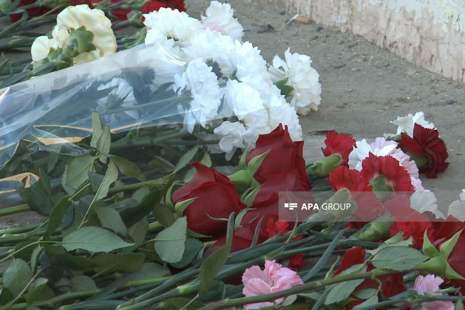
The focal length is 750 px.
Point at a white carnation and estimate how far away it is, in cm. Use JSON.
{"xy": [245, 117], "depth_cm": 69.5}
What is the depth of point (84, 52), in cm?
80.4
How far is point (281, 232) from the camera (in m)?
0.558
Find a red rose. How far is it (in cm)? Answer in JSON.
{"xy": [208, 200], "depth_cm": 56.5}
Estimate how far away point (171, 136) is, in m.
0.685
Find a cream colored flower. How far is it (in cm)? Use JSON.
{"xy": [90, 25], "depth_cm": 80.2}
